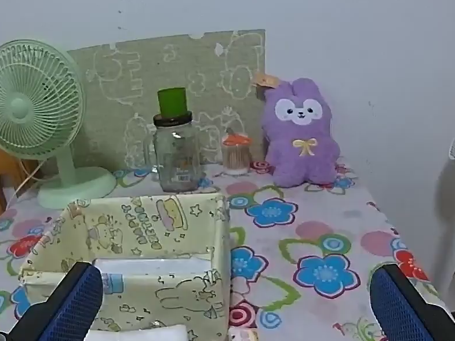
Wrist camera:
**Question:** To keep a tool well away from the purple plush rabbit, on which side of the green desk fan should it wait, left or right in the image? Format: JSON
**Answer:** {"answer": "left"}

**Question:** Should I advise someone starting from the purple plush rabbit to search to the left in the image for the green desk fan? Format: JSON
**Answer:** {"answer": "yes"}

